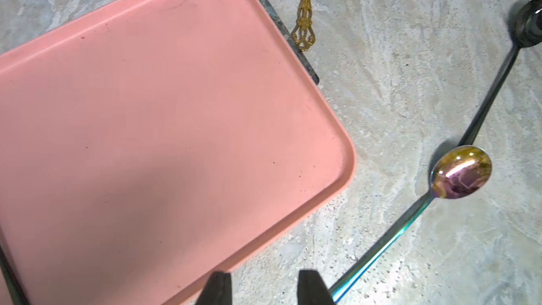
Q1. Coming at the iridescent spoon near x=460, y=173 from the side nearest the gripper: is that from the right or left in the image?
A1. left

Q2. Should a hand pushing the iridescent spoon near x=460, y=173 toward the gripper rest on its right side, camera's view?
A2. yes

